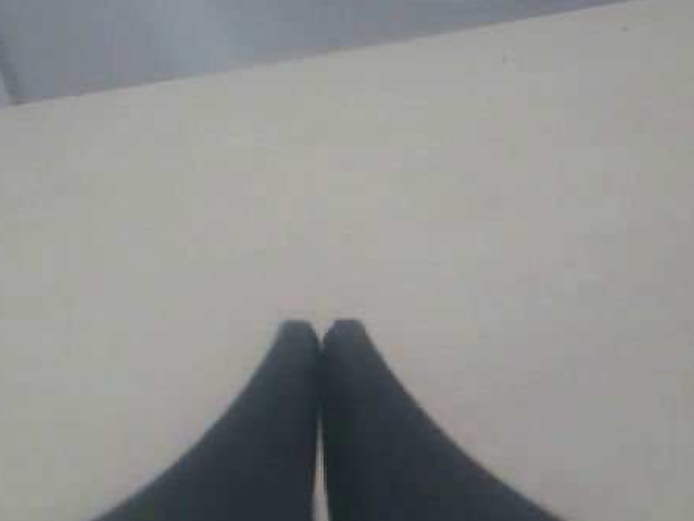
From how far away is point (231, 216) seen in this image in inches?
18.95

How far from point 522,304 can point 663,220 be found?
107 mm

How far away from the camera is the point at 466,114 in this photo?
0.552 m

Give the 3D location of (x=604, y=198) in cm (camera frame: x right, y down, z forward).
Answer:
(15.2, -3.7, 45.8)

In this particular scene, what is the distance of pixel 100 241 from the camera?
1.558 feet

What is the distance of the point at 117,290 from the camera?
0.437 meters

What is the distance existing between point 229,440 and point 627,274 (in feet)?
1.179

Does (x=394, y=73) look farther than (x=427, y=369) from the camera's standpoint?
Yes

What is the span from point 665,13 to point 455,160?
0.290 m

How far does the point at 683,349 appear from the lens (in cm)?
36.3

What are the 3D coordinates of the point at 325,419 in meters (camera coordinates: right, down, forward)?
(-0.003, 0.019, 0.094)

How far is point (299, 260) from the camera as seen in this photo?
0.440 m

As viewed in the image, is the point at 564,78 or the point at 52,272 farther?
the point at 564,78

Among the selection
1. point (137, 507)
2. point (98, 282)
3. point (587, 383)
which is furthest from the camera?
point (98, 282)

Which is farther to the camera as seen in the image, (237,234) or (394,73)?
(394,73)

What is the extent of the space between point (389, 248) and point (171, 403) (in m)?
0.149

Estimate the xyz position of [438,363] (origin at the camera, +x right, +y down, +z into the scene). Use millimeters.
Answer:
(43, 48, 370)

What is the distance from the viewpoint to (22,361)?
0.400m

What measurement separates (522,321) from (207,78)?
0.383m

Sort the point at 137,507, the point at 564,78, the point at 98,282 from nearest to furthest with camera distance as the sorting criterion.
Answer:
the point at 137,507
the point at 98,282
the point at 564,78

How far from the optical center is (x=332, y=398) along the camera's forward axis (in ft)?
0.305

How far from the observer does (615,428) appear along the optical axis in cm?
33.3

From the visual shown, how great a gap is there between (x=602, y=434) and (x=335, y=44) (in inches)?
23.35
